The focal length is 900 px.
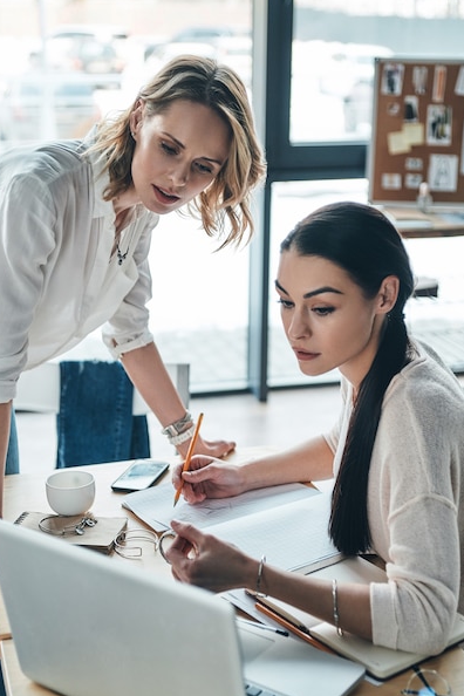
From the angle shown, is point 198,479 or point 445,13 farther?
point 445,13

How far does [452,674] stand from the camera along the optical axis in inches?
43.7

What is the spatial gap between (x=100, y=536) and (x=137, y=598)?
1.80 feet

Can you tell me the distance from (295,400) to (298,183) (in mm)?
926

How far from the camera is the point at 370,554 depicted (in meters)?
1.35

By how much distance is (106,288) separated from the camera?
70.3 inches

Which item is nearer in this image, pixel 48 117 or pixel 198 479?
pixel 198 479

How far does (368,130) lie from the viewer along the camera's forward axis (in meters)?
3.76

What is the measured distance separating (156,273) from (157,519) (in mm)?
2434

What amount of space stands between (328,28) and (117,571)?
10.3ft

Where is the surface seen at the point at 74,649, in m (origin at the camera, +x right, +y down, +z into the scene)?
(-0.18, 0.34, 1.01)

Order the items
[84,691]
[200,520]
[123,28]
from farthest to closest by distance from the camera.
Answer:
[123,28], [200,520], [84,691]

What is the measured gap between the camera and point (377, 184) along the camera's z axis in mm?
3603

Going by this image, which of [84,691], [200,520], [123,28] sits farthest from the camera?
[123,28]

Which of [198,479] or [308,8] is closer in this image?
[198,479]

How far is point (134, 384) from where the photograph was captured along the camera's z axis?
1923 millimetres

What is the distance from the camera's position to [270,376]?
407cm

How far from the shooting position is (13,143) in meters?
3.47

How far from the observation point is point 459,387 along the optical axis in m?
1.36

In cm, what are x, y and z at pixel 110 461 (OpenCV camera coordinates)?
(-27, 26, 204)

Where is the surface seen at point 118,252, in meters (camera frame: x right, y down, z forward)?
(-0.22, -0.18, 1.75)

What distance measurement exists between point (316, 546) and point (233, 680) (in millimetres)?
523

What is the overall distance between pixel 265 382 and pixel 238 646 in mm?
3061
